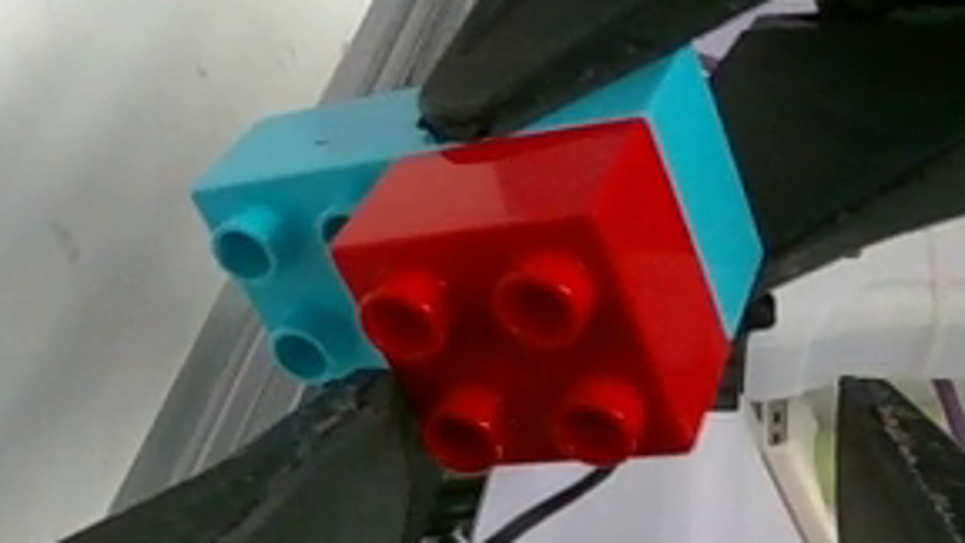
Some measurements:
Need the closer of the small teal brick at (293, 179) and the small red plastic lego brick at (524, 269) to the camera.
The small red plastic lego brick is the nearer one.
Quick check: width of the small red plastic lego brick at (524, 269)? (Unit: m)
0.037 m wide.
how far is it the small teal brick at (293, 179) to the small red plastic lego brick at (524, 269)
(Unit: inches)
Estimated: 1.7 in.
